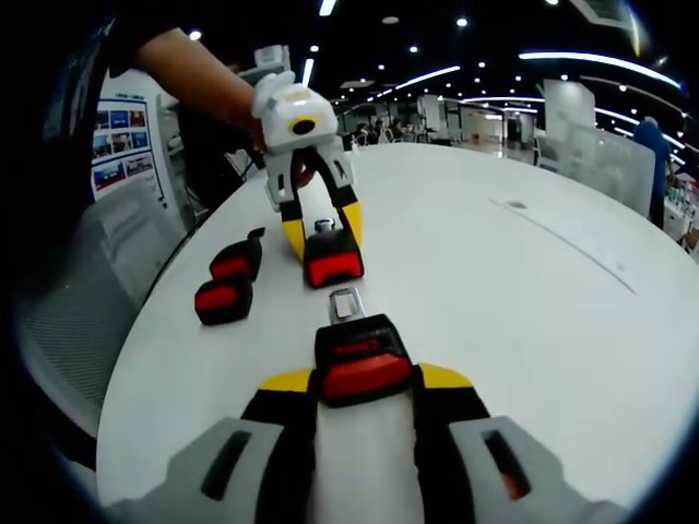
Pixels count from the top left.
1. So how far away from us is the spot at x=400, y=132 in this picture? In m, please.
It's roughly 5.027 meters from the lens.
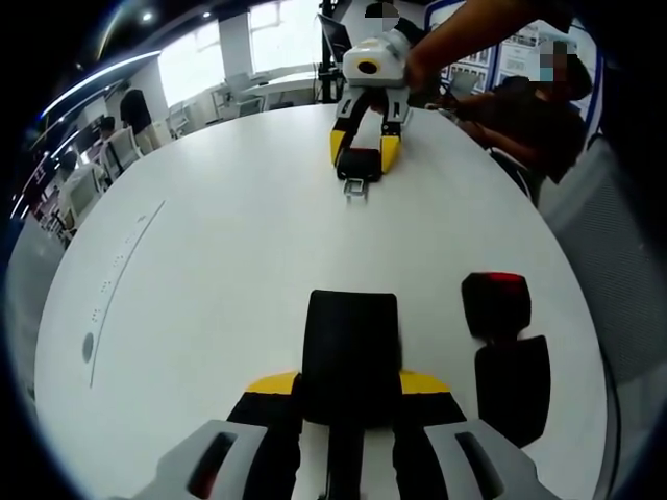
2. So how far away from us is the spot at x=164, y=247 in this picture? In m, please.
It's roughly 0.195 meters from the lens.
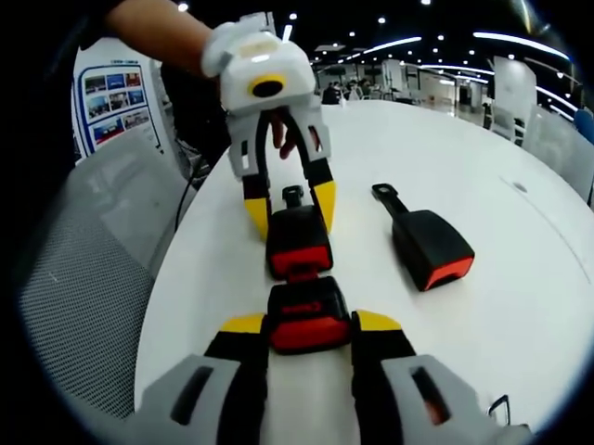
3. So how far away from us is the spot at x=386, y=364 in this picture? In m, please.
It's roughly 0.052 meters from the lens.
